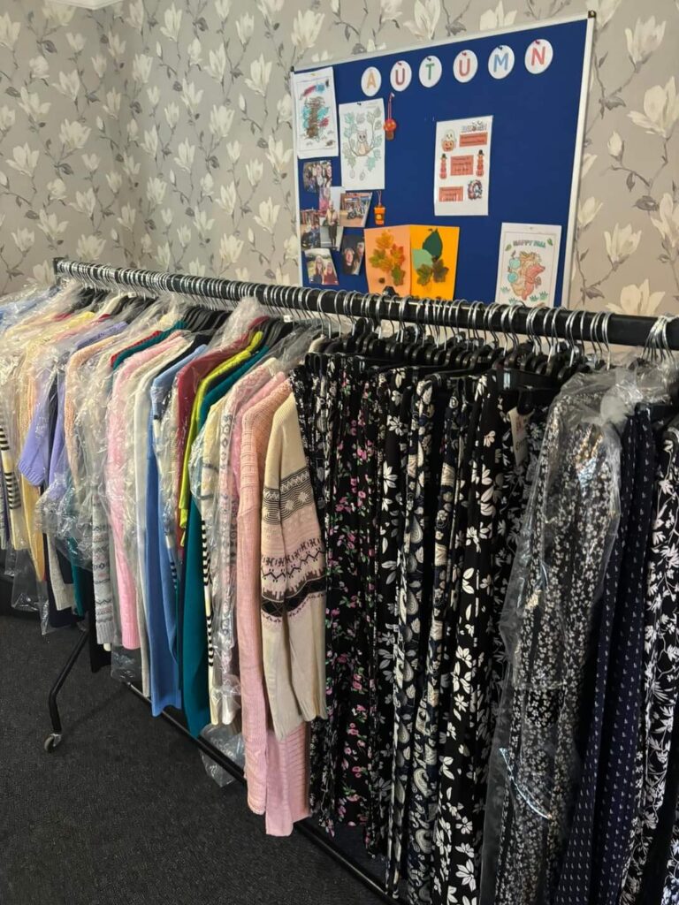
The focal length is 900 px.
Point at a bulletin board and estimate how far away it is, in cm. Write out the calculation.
Location: (516, 144)
Opposite edges: (301, 279), (590, 60)
Span in the image = √((590 - 301)² + (279 - 60)²) = 363 px
True span ≈ 101.3 cm
Depth = focal length · true span / span in the image = 900 · 101.3 / 363 = 251.2 cm
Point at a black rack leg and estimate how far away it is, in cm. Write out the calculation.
Location: (55, 691)
Opposite edges: (45, 750), (86, 629)
Span in the image = √((86 - 45)² + (750 - 629)²) = 128 px
True span ≈ 36.6 cm
Depth = focal length · true span / span in the image = 900 · 36.6 / 128 = 257.3 cm
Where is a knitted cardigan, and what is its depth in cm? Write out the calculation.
Location: (257, 736)
Opposite edges: (250, 410), (275, 833)
Span in the image = √((275 - 250)² + (833 - 410)²) = 424 px
True span ≈ 84.4 cm
Depth = focal length · true span / span in the image = 900 · 84.4 / 424 = 179.2 cm
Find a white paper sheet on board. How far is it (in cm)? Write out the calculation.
Location: (461, 166)
Opposite edges: (458, 216), (466, 119)
Span in the image = √((466 - 458)² + (216 - 119)²) = 97 px
True span ≈ 28.1 cm
Depth = focal length · true span / span in the image = 900 · 28.1 / 97 = 260.7 cm
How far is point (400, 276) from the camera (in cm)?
289.3
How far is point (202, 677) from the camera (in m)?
1.902
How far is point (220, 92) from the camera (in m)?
3.256
